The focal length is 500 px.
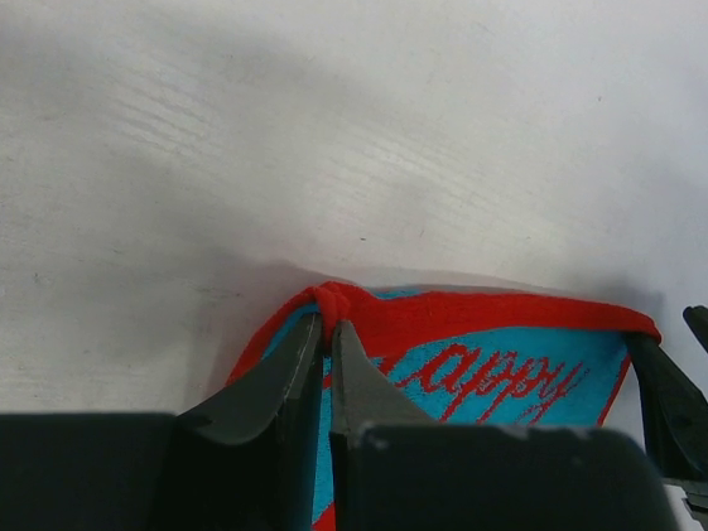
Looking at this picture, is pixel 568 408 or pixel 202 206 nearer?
pixel 202 206

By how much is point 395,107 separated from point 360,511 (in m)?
0.17

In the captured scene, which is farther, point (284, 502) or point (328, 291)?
point (328, 291)

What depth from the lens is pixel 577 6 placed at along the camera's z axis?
8.17 inches

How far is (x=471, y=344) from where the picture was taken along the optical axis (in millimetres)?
222

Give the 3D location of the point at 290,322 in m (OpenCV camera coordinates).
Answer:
(-0.022, 0.020, 0.176)

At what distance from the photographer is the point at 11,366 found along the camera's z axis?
0.14m

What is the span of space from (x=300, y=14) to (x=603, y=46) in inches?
5.73

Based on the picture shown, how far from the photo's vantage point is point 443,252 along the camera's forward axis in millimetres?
211

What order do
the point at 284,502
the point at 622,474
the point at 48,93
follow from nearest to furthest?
the point at 622,474, the point at 284,502, the point at 48,93

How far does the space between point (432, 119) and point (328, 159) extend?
45 mm

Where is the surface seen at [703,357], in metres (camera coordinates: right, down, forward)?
(0.257, 0.068, 0.365)

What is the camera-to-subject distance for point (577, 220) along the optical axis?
24.8 cm

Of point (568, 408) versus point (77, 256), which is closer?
point (77, 256)

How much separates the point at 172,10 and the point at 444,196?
0.12 meters

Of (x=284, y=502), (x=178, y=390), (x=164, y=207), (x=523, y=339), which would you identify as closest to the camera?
(x=284, y=502)

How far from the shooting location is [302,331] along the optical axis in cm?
12.7

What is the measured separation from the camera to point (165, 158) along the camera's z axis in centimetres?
14.6

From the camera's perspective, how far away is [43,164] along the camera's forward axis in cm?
13.1

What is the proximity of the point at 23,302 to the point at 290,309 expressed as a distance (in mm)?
81

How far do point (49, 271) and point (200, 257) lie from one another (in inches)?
1.69

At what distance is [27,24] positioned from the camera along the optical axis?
121 mm

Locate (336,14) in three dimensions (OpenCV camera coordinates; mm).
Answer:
(-6, -80, 159)
